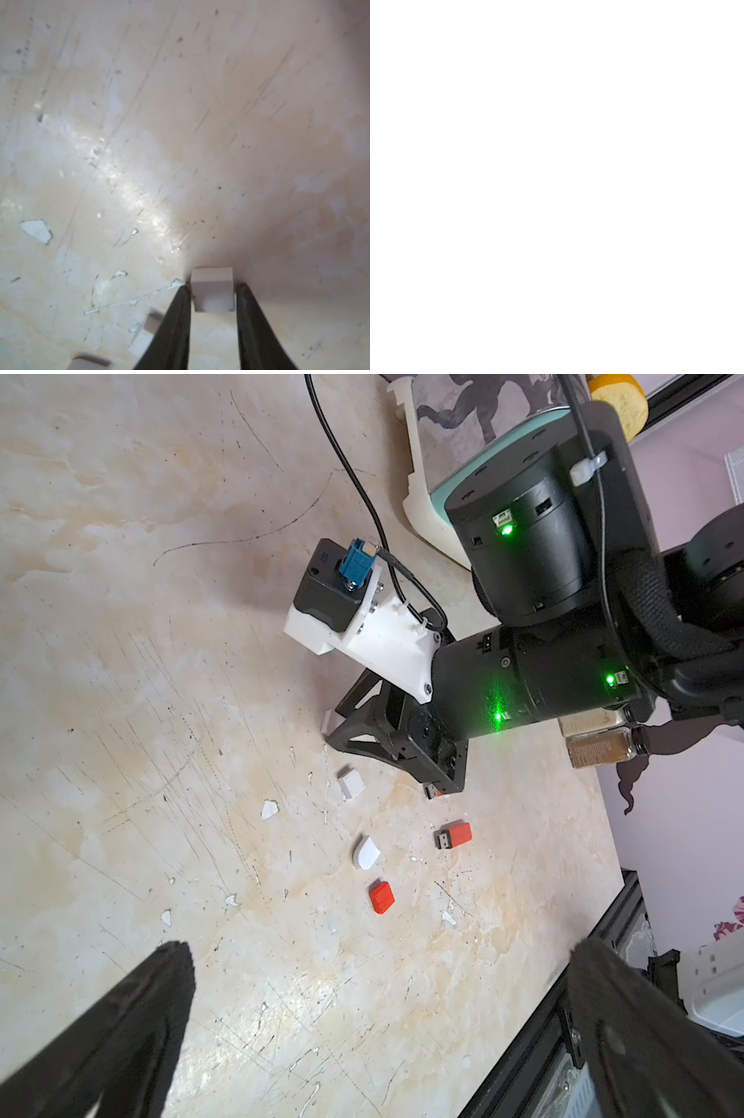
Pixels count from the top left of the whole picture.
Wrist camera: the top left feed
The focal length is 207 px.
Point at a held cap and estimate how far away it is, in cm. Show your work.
Position in the image: (212, 277)
Edge pixels: (211, 267), (213, 312)
Span in pixels = √((213 - 211)² + (312 - 267)²) = 45 px
Real span ≈ 1.9 cm
Distance = focal length · real span / span in pixels = 207 · 1.9 / 45 = 8.7 cm
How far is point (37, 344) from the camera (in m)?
0.12
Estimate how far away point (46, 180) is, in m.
0.08
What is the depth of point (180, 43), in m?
0.07
